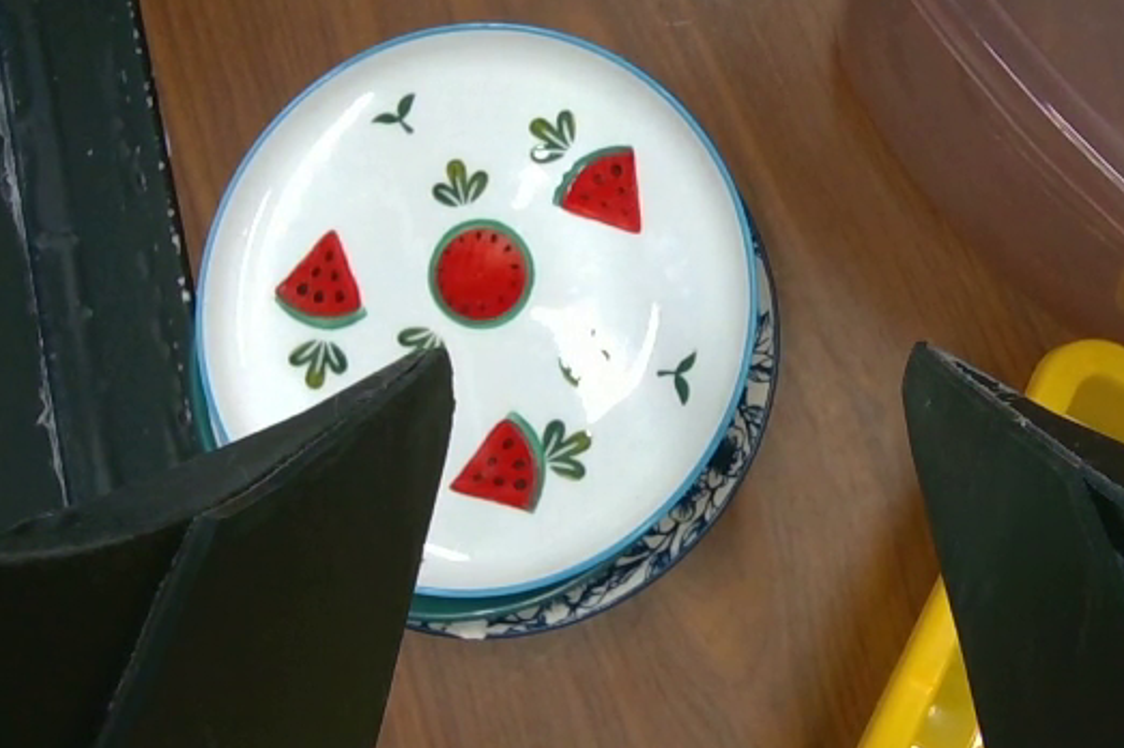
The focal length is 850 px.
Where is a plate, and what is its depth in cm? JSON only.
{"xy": [491, 192], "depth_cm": 31.9}
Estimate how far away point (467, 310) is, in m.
0.314
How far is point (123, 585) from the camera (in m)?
0.063
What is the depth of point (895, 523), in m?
0.323
